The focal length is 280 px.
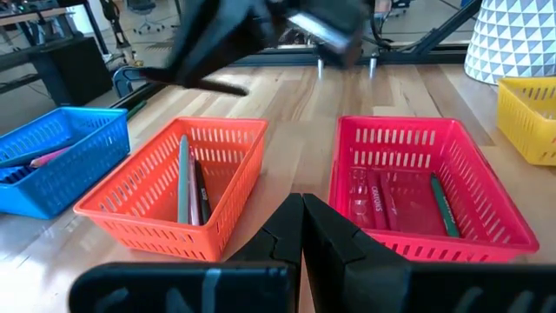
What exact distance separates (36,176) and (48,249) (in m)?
0.066

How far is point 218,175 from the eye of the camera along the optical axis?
1.020 ft

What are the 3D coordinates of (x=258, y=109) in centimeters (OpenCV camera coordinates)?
(-3.4, -7.9, 45.2)

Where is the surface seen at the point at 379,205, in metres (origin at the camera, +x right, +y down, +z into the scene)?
(0.089, 0.042, 0.251)

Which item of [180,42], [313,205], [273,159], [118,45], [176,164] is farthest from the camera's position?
[118,45]

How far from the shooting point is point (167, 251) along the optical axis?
0.738ft

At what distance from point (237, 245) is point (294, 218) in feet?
0.552

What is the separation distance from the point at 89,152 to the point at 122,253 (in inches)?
5.26

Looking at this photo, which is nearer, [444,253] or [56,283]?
[444,253]

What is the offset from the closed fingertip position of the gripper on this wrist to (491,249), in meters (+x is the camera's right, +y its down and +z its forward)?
(0.106, 0.030, 0.043)

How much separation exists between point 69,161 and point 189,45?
0.208 m

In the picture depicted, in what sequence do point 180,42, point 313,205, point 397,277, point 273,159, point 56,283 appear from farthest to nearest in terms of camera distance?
point 273,159
point 56,283
point 180,42
point 313,205
point 397,277

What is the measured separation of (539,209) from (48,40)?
418.5 cm

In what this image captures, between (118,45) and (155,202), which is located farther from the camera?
(118,45)

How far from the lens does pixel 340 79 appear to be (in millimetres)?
531

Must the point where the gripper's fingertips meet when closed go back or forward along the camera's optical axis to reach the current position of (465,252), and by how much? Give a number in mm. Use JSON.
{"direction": "forward", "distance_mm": 53}

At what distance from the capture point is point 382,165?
0.967 ft

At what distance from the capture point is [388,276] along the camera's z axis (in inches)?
1.65

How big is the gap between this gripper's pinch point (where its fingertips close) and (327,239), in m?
0.040

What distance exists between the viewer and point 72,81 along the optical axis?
106.28 inches

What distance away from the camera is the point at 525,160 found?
0.956ft

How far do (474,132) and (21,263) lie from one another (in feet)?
1.601

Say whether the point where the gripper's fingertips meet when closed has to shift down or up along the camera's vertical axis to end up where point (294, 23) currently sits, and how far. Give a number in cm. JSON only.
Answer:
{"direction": "up", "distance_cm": 10.6}

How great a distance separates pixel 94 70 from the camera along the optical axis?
2927 mm

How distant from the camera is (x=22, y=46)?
10.090 feet

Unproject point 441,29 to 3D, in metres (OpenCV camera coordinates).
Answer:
(0.304, -0.242, 0.523)

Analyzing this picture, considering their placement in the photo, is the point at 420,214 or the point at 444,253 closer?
the point at 444,253
